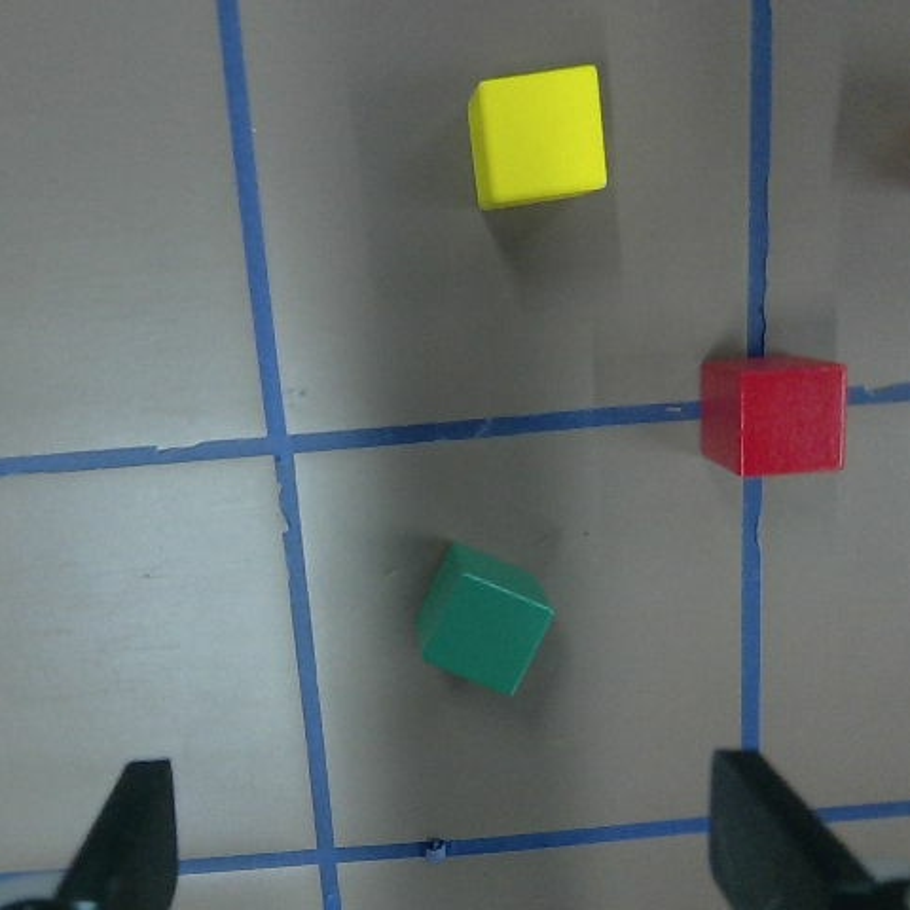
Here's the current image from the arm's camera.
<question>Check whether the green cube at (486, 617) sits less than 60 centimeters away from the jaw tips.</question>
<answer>Yes</answer>
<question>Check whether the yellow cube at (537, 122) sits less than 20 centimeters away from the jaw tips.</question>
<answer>No</answer>
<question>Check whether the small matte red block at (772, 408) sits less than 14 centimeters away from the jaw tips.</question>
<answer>No</answer>
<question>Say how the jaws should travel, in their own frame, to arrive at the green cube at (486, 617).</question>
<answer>Right 4.2 centimeters, down 4.6 centimeters, forward 25.0 centimeters</answer>
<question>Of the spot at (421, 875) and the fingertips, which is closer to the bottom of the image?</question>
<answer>The spot at (421, 875)</answer>
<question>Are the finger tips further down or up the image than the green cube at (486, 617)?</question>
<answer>Down</answer>
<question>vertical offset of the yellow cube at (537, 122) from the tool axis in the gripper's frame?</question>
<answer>Up 17.3 centimeters</answer>
